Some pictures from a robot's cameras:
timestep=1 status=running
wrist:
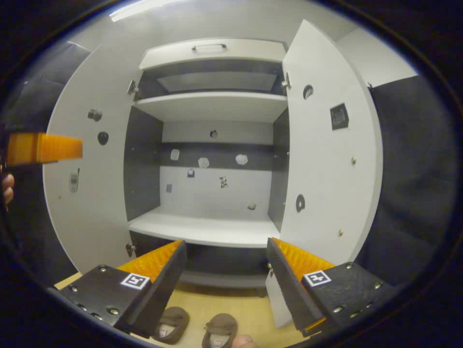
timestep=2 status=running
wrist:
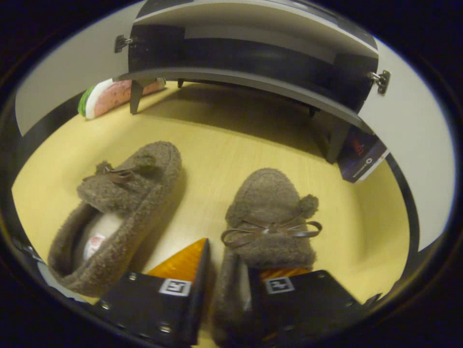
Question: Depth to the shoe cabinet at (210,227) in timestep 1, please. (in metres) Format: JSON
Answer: {"answer_m": 0.509}

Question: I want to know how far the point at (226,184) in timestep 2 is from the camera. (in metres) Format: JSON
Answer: {"answer_m": 0.248}

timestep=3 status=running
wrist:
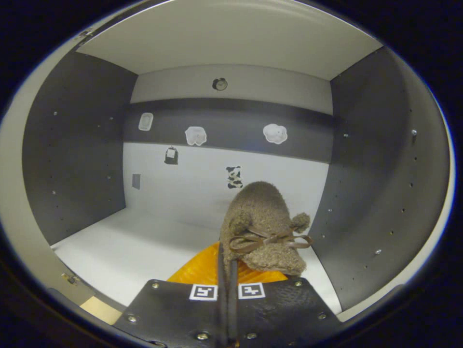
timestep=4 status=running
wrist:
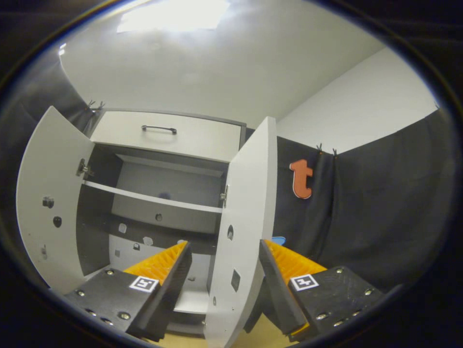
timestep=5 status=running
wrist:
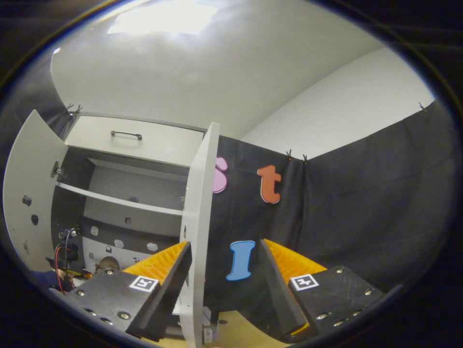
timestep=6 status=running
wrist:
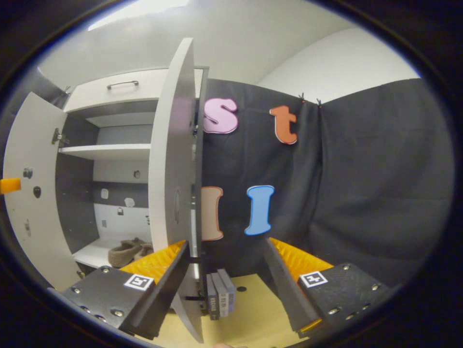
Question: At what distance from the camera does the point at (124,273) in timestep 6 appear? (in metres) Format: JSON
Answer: {"answer_m": 0.059}

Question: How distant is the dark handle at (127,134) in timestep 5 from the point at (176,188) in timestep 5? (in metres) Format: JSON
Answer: {"answer_m": 0.350}

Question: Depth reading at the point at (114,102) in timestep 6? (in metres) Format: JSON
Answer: {"answer_m": 0.298}

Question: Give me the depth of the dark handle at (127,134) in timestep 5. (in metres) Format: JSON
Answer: {"answer_m": 0.385}

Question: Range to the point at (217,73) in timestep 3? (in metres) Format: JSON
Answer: {"answer_m": 0.274}

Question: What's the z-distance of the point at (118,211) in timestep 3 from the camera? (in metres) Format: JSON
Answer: {"answer_m": 0.326}

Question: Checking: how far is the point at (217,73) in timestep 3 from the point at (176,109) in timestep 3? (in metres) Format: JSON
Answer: {"answer_m": 0.129}

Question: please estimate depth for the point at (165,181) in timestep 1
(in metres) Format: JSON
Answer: {"answer_m": 0.658}

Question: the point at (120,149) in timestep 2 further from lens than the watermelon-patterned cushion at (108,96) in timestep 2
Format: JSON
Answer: {"answer": false}

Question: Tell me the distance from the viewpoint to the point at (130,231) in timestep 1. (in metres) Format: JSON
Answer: {"answer_m": 0.399}

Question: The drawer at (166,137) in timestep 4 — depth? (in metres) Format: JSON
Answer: {"answer_m": 0.401}

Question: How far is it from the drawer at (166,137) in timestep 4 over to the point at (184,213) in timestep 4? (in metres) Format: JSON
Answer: {"answer_m": 0.396}

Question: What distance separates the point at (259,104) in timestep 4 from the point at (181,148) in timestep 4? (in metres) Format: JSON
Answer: {"answer_m": 2.348}

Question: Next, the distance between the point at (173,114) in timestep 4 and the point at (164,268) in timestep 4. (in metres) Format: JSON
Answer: {"answer_m": 0.479}

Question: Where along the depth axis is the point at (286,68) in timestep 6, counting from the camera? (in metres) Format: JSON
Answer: {"answer_m": 1.688}

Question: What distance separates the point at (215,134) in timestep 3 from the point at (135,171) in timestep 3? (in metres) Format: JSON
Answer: {"answer_m": 0.226}

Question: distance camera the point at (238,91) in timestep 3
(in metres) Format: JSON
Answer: {"answer_m": 0.279}

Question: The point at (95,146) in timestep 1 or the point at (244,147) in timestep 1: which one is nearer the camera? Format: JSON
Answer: {"answer": "point at (95,146) in timestep 1"}

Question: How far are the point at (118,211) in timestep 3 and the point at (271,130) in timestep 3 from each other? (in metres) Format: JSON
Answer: {"answer_m": 0.438}

